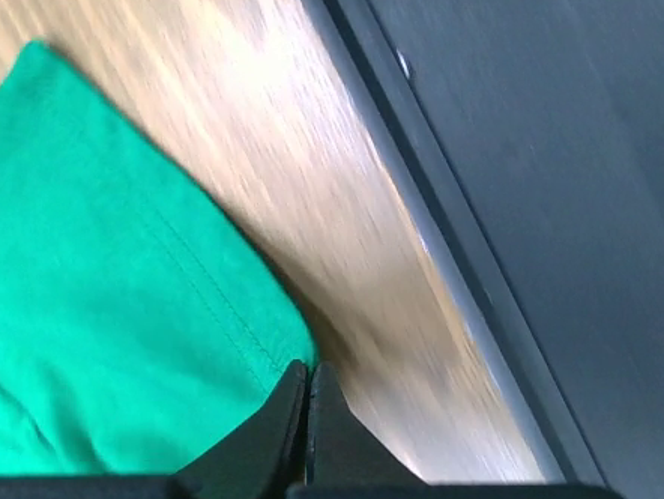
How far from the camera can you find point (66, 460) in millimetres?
224

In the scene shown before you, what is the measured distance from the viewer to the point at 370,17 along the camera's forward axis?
15.5 centimetres

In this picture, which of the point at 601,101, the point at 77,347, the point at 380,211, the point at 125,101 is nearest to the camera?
the point at 601,101

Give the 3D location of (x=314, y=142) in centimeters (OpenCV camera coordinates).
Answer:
(-0.5, -3.0, 16.8)

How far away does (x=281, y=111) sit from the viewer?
170 mm

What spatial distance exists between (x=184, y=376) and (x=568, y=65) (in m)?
0.15

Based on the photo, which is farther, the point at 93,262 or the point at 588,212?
the point at 93,262

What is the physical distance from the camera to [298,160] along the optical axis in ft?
0.56

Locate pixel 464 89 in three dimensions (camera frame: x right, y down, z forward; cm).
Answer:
(3.3, -3.9, 14.9)

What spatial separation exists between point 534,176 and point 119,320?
14.3 cm

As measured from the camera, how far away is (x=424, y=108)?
0.504ft

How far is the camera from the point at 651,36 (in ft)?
0.43

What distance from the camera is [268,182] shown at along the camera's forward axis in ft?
0.58

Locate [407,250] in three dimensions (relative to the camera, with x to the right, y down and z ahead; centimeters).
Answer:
(2.1, 0.0, 16.2)

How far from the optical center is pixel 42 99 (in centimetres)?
20.5

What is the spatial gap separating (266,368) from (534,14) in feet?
0.40

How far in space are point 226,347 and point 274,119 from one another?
73 millimetres

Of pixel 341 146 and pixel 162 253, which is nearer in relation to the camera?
pixel 341 146

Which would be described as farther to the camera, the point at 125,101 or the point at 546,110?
the point at 125,101

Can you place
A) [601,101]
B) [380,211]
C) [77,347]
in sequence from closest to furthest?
[601,101] → [380,211] → [77,347]

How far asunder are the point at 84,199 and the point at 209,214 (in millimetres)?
52

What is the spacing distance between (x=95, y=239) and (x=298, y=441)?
0.460ft

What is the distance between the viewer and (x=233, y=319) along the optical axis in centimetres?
18.7
